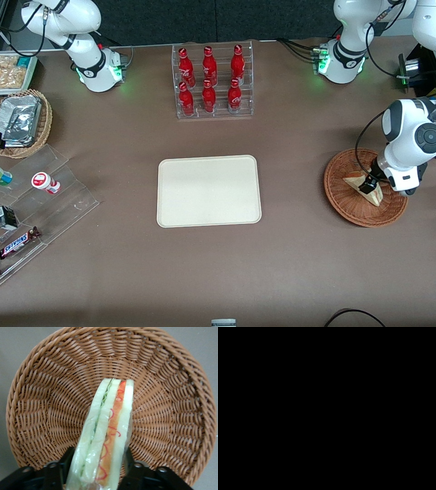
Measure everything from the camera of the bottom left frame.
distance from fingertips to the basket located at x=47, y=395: 136 mm
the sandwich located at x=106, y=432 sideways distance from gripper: Right 8 mm
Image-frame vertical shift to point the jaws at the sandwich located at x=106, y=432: Up
